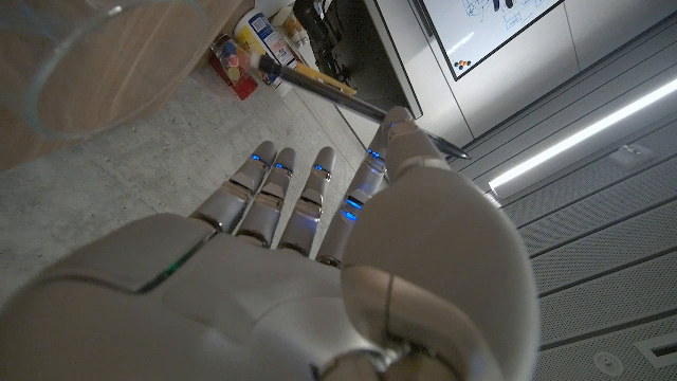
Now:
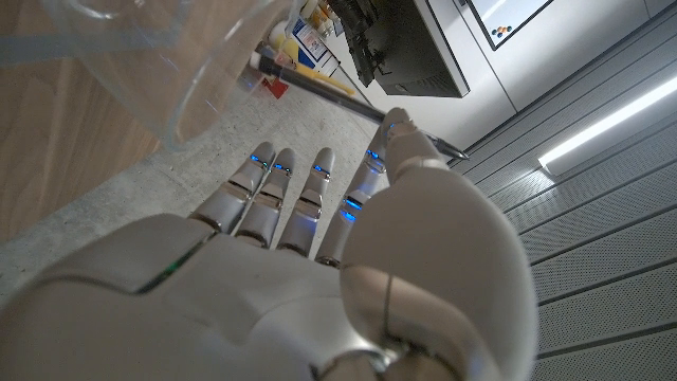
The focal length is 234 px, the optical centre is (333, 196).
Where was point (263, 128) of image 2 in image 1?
[223, 128]
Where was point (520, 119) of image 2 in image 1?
[476, 145]
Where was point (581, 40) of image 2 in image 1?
[527, 82]
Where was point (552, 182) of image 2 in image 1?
[500, 204]
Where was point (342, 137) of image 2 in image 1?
[309, 144]
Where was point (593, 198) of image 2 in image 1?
[531, 221]
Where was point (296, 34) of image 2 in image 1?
[263, 39]
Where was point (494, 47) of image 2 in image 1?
[456, 77]
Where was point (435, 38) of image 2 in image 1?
[393, 62]
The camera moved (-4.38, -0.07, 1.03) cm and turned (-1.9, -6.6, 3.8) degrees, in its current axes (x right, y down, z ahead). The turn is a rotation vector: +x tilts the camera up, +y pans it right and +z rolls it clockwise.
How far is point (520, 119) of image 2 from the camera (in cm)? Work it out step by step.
In image 1: (476, 145)
Lens distortion: small
Without the rotation = (476, 145) rotated by (1.9, 6.6, -3.8) degrees = (513, 121)
Shift in x = 513 - 520 = -7 px, too small to triangulate
Depth by eye ≈ 196.5 cm
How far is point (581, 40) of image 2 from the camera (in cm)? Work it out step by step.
In image 1: (527, 82)
Lens distortion: small, but non-square pixels can throw off triangulation
Depth by eye ≈ 171.2 cm
